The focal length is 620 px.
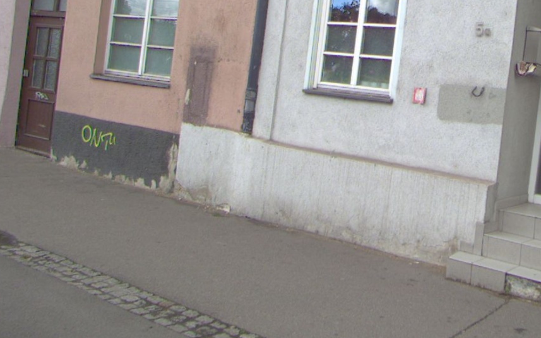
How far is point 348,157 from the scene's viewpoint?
644 centimetres

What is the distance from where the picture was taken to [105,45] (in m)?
9.36

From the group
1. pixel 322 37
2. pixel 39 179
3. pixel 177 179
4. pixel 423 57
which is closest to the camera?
pixel 423 57

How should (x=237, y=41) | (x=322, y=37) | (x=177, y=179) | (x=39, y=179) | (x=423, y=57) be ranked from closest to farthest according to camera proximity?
(x=423, y=57) < (x=322, y=37) < (x=237, y=41) < (x=177, y=179) < (x=39, y=179)

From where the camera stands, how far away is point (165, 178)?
8.28 meters

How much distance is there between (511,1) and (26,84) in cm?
819

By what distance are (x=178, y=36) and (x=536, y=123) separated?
15.0ft

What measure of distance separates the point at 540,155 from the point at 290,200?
2679 mm

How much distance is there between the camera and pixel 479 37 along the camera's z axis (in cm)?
547

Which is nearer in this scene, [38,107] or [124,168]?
[124,168]

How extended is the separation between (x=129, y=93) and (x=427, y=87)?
4.44m

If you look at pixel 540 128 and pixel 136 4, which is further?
pixel 136 4

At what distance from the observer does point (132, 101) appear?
8.74 m

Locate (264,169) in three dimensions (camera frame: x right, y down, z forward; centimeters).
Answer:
(-5, 0, 713)

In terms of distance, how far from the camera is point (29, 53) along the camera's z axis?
10.9 meters

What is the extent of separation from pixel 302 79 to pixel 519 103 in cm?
246

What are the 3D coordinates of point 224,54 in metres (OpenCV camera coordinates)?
(-0.53, -1.31, 7.61)

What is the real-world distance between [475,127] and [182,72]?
159 inches

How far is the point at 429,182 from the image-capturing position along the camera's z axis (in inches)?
223

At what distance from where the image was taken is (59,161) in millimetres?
9841

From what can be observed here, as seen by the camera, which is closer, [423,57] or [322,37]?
[423,57]

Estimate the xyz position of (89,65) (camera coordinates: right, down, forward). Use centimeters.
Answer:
(-249, -142, 938)

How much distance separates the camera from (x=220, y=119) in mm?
7668
